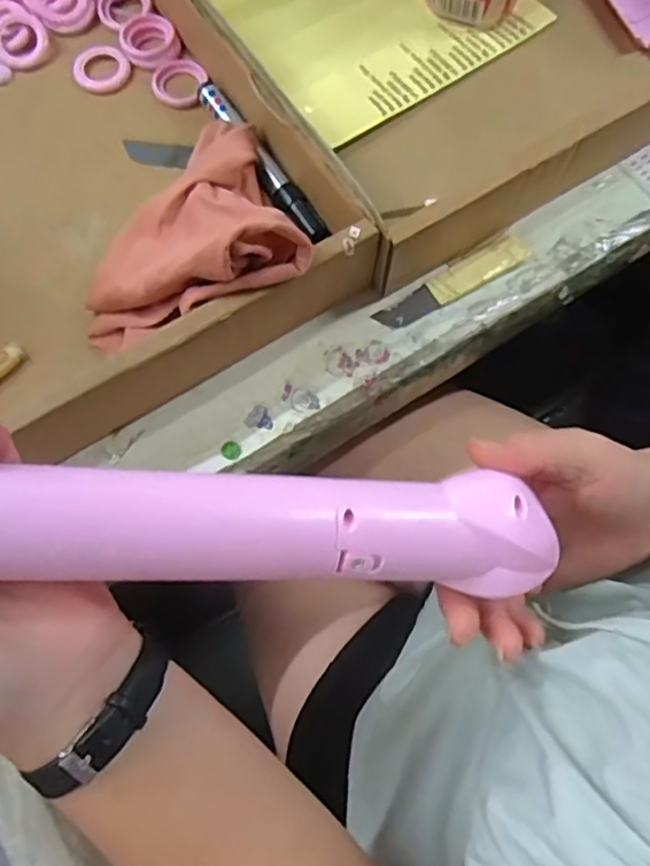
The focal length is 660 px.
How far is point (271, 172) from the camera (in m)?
0.401
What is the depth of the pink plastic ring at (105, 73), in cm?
44.1
